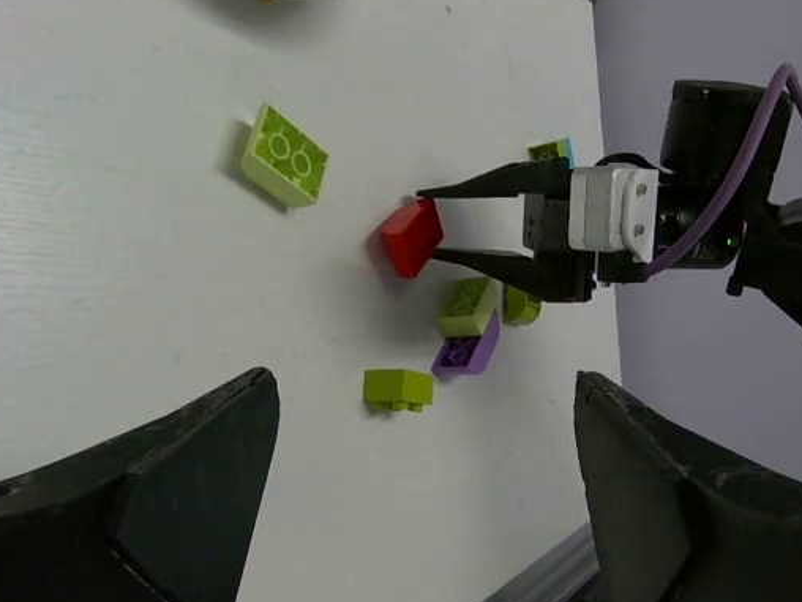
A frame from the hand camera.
If the photo were cut along a vertical line running between the red lego at 414,233 and the lime brick at 284,161, which piece would hold the red lego at 414,233, the left or right one?

Right

From the camera's view, is the claim 'the red lego at 414,233 is not right of the lime brick at 284,161' mistaken?

Yes

